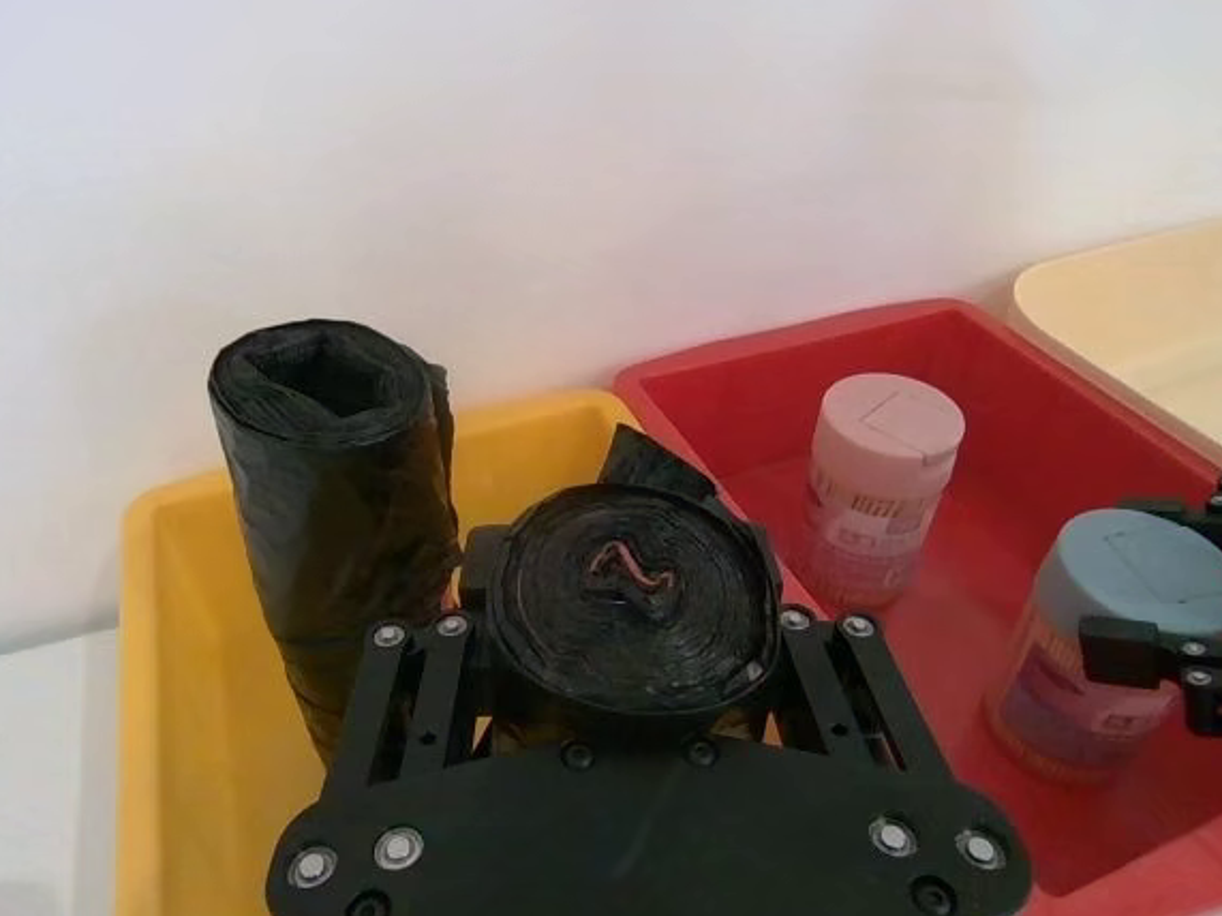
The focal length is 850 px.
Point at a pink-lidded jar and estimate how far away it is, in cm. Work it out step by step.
Location: (887, 435)
Opposite edges: (810, 476), (936, 508)
Size in pixels = √((936 - 810)² + (508 - 476)²) = 130 px
Physical size ≈ 4.7 cm
Distance = focal length · physical size / size in pixels = 850 · 4.7 / 130 = 30.7 cm
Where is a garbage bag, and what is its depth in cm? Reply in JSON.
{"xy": [330, 414], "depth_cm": 17.2}
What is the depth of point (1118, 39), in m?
0.365
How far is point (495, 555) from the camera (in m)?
0.156
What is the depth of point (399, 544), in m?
0.187
